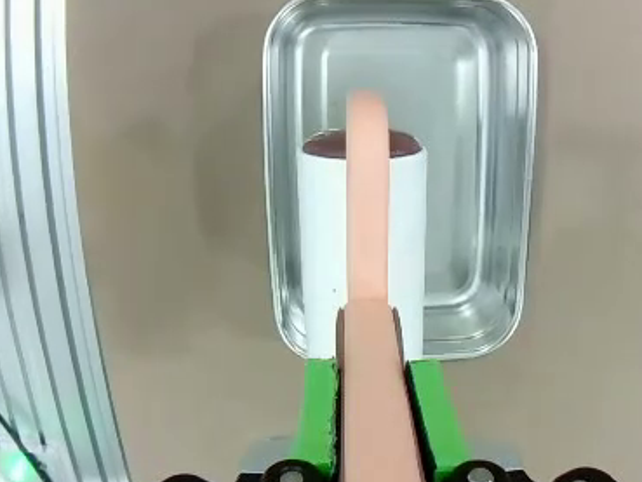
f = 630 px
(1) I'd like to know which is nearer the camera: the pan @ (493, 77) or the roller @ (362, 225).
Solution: roller
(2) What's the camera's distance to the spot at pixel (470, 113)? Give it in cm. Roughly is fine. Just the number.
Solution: 34
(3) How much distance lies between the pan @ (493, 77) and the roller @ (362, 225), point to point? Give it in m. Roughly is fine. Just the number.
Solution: 0.19
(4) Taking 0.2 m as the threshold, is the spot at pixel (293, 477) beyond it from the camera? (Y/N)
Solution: N
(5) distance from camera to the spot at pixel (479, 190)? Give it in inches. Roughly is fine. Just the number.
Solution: 14
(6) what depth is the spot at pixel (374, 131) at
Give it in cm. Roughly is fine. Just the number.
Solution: 18
